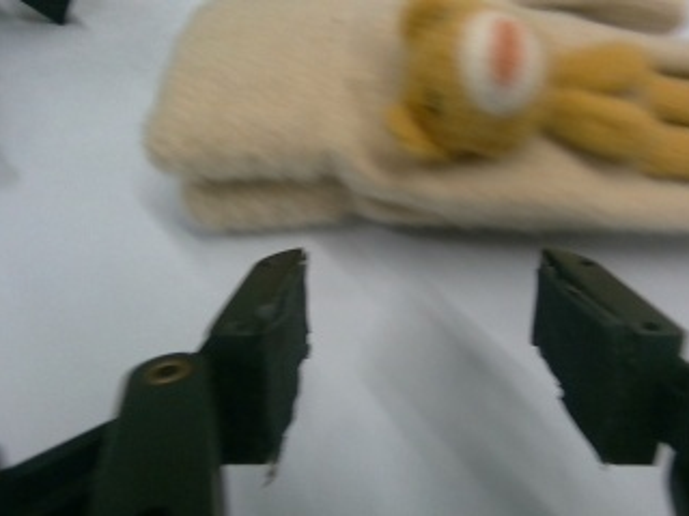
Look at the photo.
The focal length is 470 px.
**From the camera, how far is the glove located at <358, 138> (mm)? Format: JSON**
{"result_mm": 132}

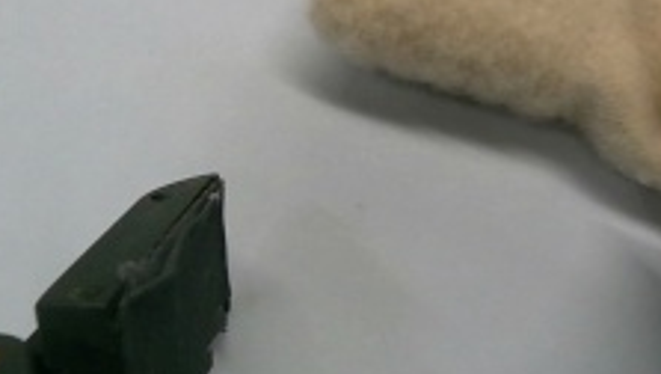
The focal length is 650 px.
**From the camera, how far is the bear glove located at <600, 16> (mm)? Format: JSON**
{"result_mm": 109}

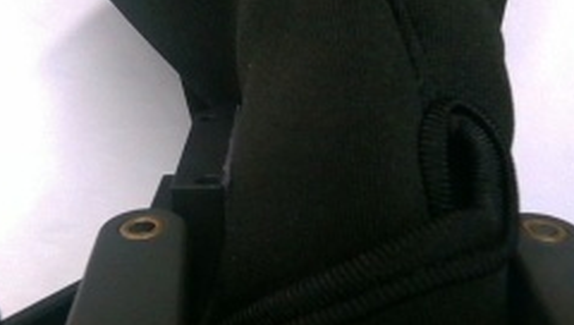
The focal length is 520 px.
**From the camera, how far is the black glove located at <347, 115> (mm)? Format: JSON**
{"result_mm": 73}

